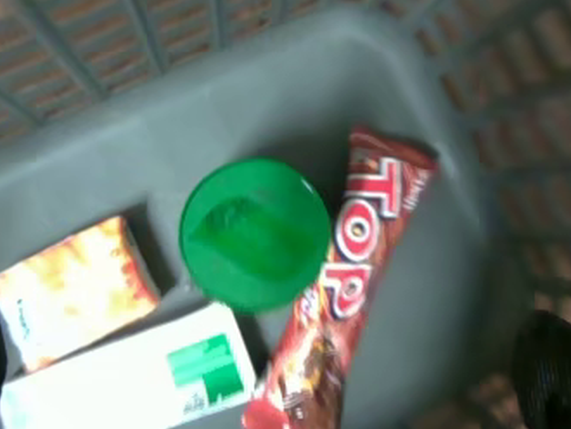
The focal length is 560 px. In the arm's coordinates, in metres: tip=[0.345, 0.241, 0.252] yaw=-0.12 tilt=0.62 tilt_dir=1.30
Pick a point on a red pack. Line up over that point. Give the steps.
Red pack: pixel (295, 410)
Where the gripper would land: (222, 275)
Offset right in the picture ≈ 0.043 m
Offset up in the picture ≈ -0.077 m
Picture right, in the arm's axes = (cos(yaw), sin(yaw)) = (cos(-0.12), sin(-0.12)) = (0.993, -0.120)
Picture up, in the arm's axes = (-sin(yaw), cos(yaw)) = (0.120, 0.993)
Move = offset right × picture right + offset up × picture up = 0.043 × (0.993, -0.120) + (-0.077) × (0.120, 0.993) = (0.033, -0.082) m
New position = tip + move = (0.345, 0.241) + (0.033, -0.082) = (0.378, 0.159) m
Distance to move = √(0.033² + (-0.082)²) = 0.088 m
Lined up before the move (within 0.02 m)? 0.088 ≥ 0.02, so no
